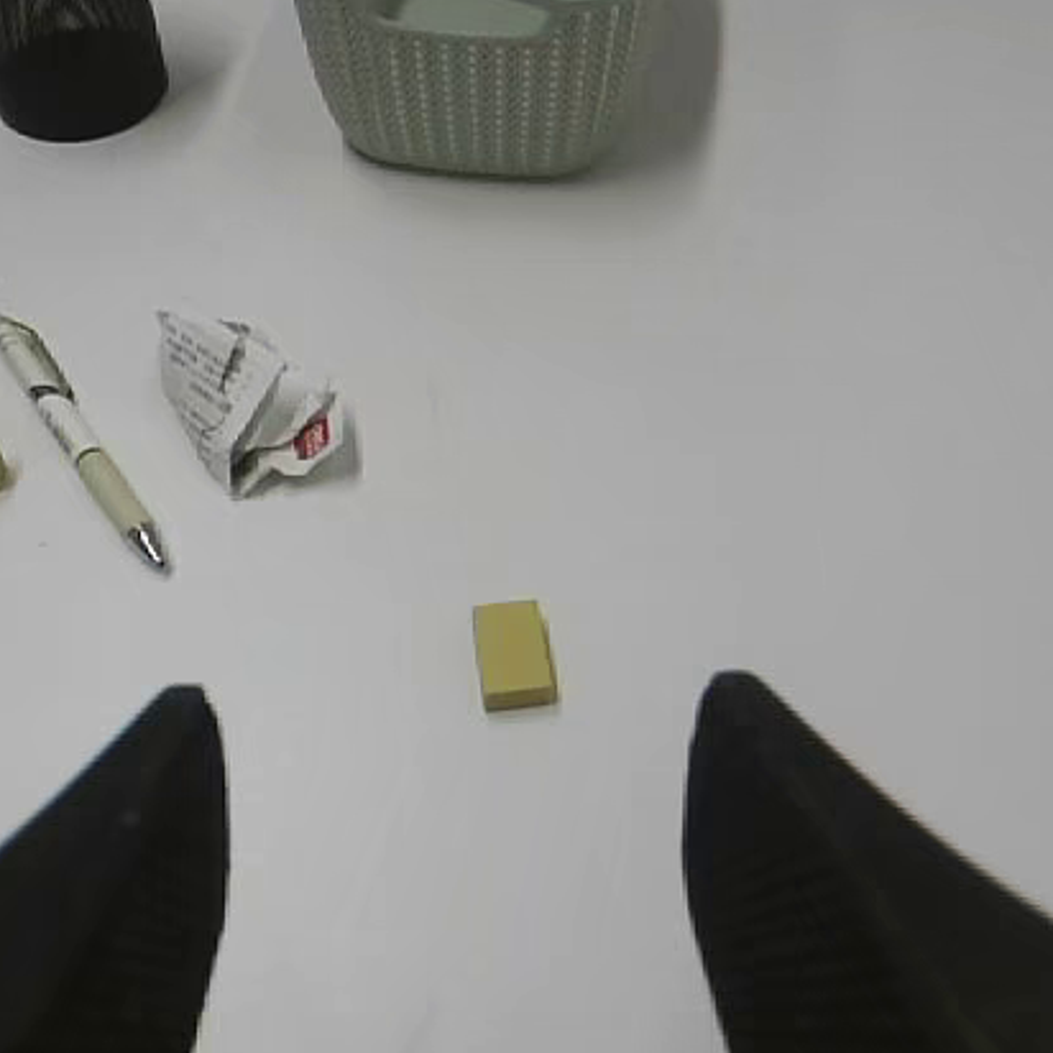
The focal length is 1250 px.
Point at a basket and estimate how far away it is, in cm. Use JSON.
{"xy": [481, 62], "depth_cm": 47.7}
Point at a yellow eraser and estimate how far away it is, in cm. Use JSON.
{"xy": [509, 632], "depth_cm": 38.1}
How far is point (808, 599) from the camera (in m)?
0.398
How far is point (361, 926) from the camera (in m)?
0.338
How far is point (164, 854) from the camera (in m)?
0.098
